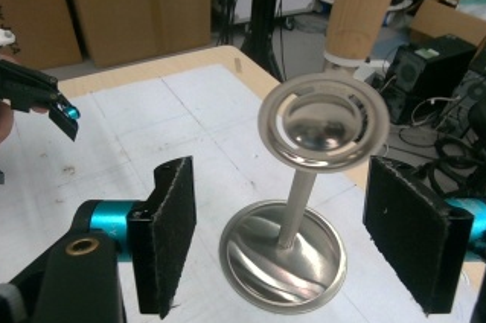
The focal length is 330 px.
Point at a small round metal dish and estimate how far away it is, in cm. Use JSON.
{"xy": [288, 279], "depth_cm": 35.6}
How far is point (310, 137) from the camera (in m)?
0.229
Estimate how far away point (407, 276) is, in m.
0.082
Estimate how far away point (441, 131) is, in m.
1.633
